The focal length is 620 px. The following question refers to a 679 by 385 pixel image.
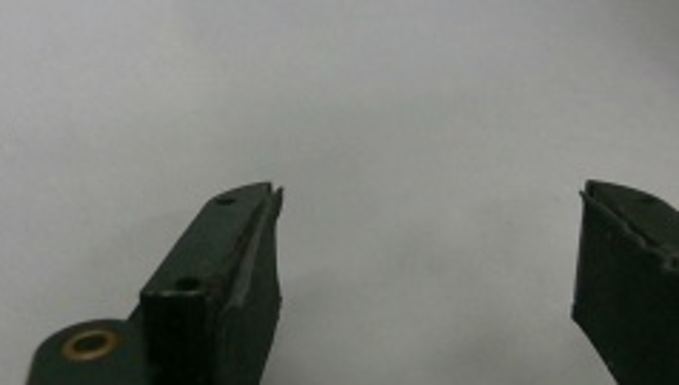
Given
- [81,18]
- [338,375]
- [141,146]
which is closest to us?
[338,375]

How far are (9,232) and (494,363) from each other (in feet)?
0.305

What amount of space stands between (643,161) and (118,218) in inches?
4.81

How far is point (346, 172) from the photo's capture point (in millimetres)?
135

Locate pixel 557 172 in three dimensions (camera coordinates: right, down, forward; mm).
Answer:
(52, -5, 143)

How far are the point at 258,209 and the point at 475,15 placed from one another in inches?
4.41

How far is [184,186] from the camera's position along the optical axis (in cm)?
12.8

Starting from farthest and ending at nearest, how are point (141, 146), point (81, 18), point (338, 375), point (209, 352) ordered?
point (81, 18), point (141, 146), point (338, 375), point (209, 352)

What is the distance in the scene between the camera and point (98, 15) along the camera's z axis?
0.154 metres

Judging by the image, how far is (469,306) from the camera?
12.0 cm

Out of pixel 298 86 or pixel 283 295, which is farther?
pixel 298 86

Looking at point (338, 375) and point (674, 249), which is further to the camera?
point (338, 375)

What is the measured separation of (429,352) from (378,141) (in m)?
0.050

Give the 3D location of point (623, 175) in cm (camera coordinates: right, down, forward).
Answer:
(6.9, -0.4, 14.5)

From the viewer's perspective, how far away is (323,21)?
163mm

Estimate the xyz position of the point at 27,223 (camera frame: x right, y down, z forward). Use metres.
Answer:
(-0.058, 0.006, 0.119)

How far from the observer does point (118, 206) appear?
0.123 m

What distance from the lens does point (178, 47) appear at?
5.93 inches

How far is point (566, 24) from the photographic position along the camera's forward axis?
0.177 meters

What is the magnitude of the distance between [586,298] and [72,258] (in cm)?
8.9

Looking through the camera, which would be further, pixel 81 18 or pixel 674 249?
pixel 81 18

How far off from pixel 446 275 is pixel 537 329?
0.021 meters

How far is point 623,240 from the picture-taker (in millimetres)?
75
